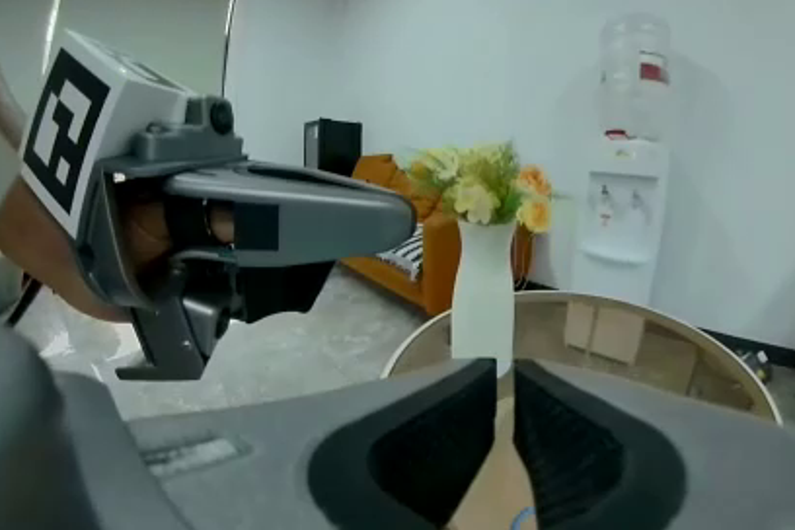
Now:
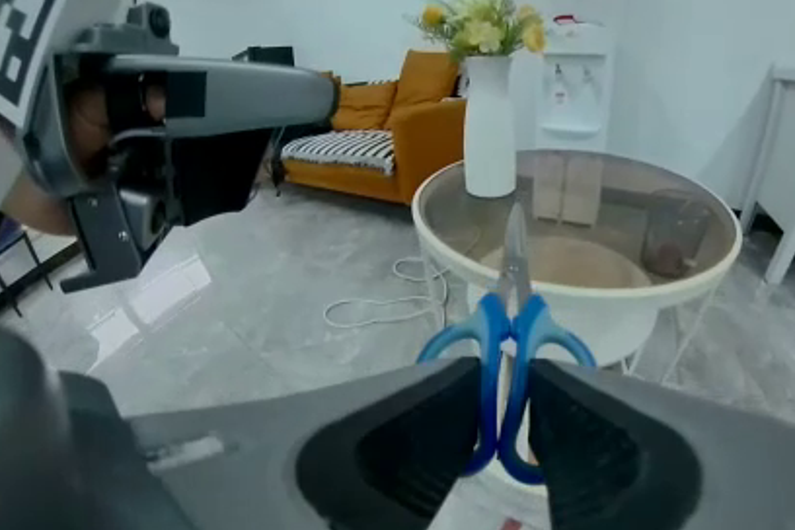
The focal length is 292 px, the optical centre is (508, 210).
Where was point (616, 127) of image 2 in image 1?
[667, 258]
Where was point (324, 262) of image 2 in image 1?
[335, 352]
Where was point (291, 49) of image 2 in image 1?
[360, 126]
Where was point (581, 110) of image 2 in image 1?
[629, 235]
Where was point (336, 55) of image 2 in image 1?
[400, 140]
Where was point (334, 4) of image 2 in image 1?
[401, 92]
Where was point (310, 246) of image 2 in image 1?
[328, 330]
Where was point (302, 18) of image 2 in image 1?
[379, 103]
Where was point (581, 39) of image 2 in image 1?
[632, 159]
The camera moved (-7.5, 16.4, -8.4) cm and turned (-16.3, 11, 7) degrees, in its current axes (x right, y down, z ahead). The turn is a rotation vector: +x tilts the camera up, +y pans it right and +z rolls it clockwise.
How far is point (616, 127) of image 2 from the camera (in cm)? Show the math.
In image 1: (667, 258)
Lens distortion: too large to triangulate
Estimated depth ≈ 140.0 cm
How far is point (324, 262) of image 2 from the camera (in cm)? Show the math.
In image 1: (335, 352)
Lens distortion: too large to triangulate
Estimated depth ≈ 110.2 cm
